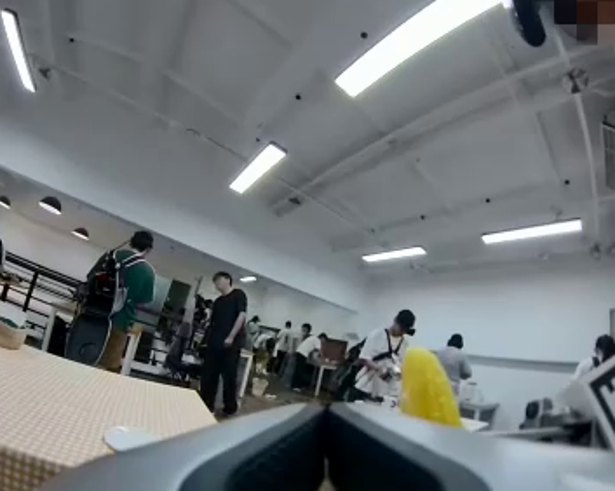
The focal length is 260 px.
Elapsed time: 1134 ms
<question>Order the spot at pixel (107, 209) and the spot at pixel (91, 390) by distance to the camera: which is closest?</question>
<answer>the spot at pixel (91, 390)</answer>
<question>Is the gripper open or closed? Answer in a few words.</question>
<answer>It looks closed.</answer>
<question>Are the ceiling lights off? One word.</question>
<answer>No</answer>
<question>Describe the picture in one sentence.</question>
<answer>A tilted view from a gripper shows a bright white room with long ceiling lights, several people standing or working at tables, a checkered tabletop on the left and a yellow object near the gripper.</answer>
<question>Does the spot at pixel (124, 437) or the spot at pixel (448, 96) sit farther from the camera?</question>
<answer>the spot at pixel (448, 96)</answer>
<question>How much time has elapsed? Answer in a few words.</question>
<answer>1134 ms</answer>
